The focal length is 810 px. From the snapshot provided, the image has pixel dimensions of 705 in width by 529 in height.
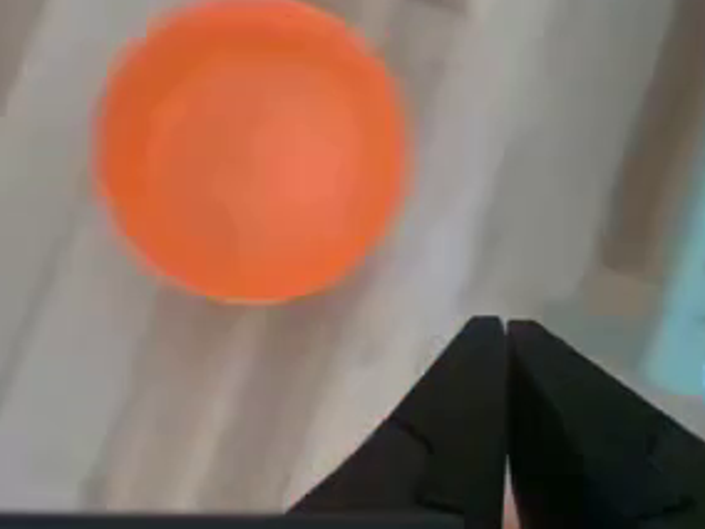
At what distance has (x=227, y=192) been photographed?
0.353m

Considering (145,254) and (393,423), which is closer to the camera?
(393,423)

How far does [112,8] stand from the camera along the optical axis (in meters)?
0.351

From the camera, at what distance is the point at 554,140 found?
365 mm

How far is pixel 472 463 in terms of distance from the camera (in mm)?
67

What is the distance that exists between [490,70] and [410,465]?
1.045 feet

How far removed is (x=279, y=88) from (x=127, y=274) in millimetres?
102

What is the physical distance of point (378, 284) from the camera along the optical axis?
36.1 centimetres

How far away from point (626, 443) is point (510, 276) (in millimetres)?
300

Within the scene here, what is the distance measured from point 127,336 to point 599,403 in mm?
302

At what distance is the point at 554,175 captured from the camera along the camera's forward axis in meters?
0.365

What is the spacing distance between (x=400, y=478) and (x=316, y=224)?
29.3 centimetres

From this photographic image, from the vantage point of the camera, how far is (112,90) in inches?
12.16

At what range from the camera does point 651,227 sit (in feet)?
1.209

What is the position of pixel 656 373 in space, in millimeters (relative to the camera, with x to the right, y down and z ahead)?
(90, 32, 232)

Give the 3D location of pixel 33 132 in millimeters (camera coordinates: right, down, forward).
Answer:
(-132, -56, 350)

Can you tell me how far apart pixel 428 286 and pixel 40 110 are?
0.181m

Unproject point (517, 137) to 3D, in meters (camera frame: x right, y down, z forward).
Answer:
(0.077, -0.058, 0.364)

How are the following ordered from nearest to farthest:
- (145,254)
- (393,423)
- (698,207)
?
(393,423)
(698,207)
(145,254)

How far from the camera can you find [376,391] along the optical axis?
1.189 feet

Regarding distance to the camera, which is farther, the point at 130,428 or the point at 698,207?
the point at 130,428

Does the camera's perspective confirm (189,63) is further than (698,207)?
Yes

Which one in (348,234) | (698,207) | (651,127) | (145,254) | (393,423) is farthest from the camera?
(651,127)
